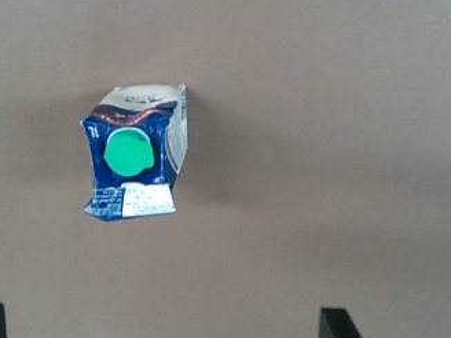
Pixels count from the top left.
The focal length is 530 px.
### Gripper needs to go left or right to reach the green cap?
left

### Does the TCP fall short of the green cap after 50 centimeters along its heading? Reply YES or NO.
NO.

### Which direction, up or down in its own view, must the hand go to point right at the green cap?
up

